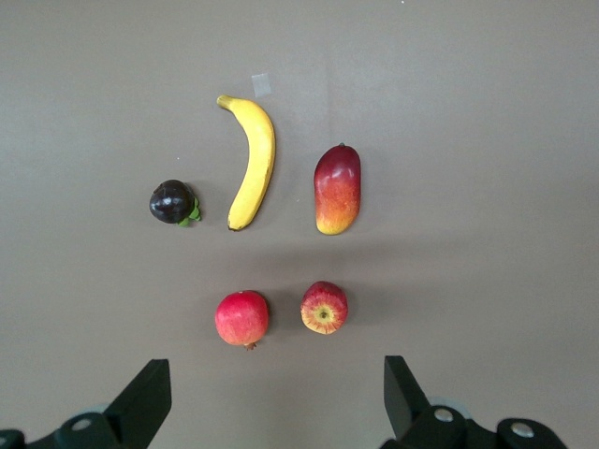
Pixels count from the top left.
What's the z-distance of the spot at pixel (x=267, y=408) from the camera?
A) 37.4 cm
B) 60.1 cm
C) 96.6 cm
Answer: B) 60.1 cm
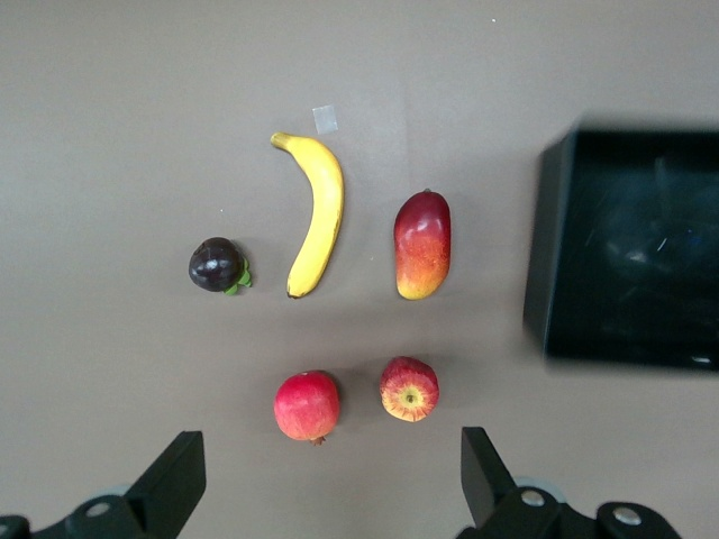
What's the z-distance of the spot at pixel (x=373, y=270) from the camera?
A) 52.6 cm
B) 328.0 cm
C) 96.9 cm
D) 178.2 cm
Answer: A) 52.6 cm
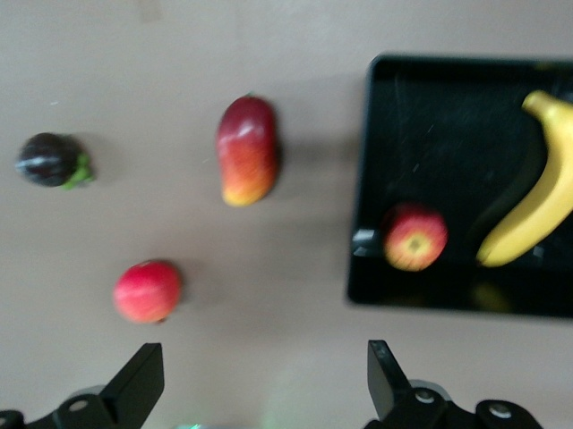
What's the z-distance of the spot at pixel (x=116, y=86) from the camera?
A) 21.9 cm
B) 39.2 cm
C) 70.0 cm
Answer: B) 39.2 cm
